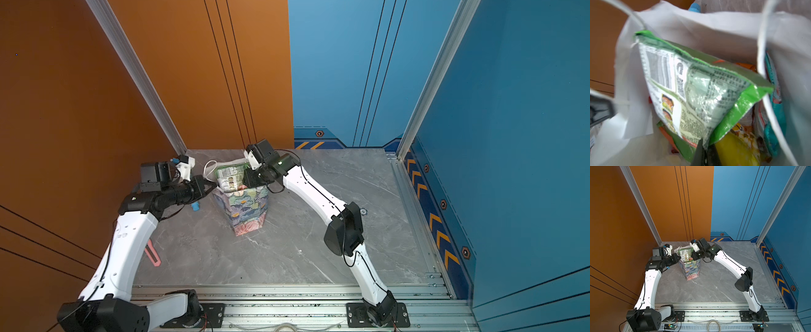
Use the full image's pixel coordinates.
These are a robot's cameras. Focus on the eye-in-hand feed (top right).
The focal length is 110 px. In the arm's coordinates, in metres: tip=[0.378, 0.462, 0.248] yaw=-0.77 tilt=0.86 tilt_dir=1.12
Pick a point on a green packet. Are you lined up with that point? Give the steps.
Green packet: pixel (688, 91)
Spot straight below the gripper: (704, 145)
Gap right in the image ~ -0.007 m
Gap up in the image ~ 0.039 m
Image right, in the arm's axes = (cos(yaw), sin(yaw)) = (cos(-0.77), sin(-0.77)) = (0.718, -0.696)
Image up, in the arm's axes = (-sin(yaw), cos(yaw)) = (0.696, 0.718)
Move = gap right * image right + gap up * image up = -0.007 * (0.718, -0.696) + 0.039 * (0.696, 0.718) = (0.022, 0.033) m
New position = tip + move = (0.378, 0.462) + (0.022, 0.033) = (0.400, 0.495) m
Distance to move = sqrt(0.022**2 + 0.033**2) = 0.040 m
Lined up (within 0.02 m)? 0.040 >= 0.02, so no
